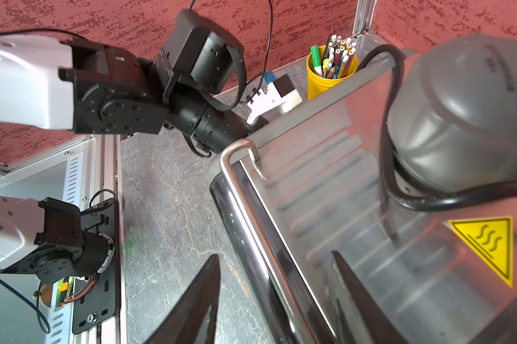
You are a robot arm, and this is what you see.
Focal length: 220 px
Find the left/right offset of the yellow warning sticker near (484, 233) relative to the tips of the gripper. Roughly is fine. 11 cm to the right
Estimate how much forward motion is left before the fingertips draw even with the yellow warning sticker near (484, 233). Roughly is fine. ~2 cm
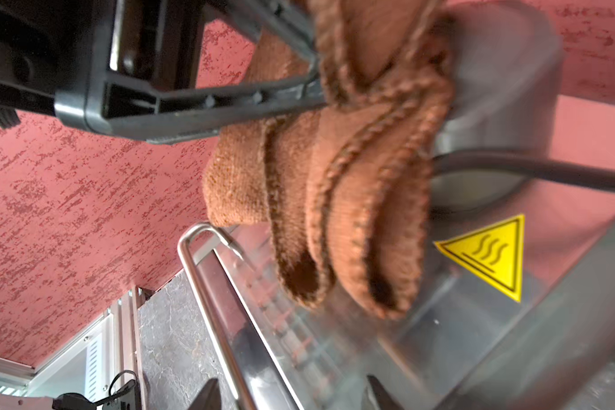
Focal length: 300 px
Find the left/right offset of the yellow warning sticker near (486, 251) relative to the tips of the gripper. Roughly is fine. 7 cm to the right
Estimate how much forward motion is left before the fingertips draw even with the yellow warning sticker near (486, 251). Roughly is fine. ~3 cm
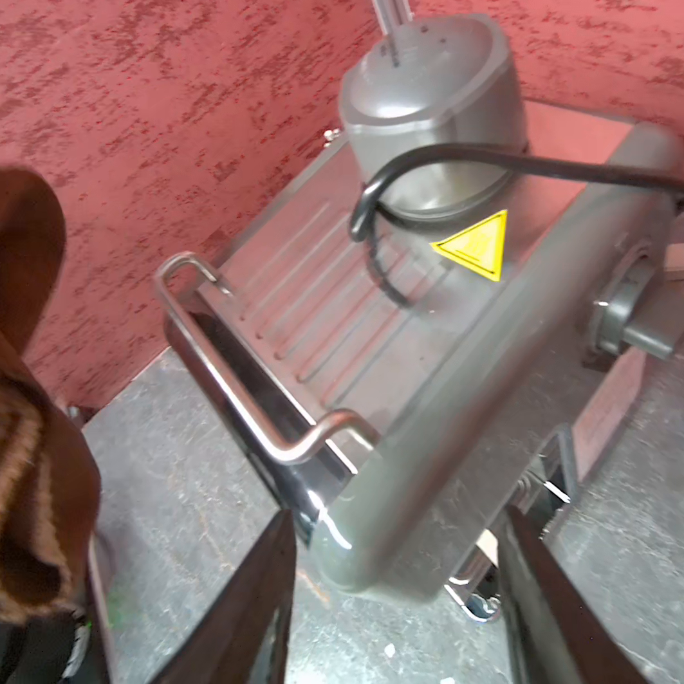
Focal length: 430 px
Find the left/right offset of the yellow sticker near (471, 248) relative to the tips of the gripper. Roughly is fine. 3 cm to the right
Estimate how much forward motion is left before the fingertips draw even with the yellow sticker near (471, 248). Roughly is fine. ~10 cm
